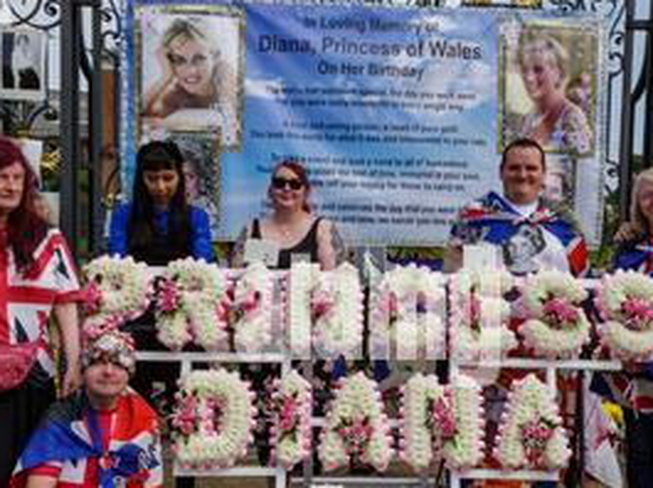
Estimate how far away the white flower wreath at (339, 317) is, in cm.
327.3
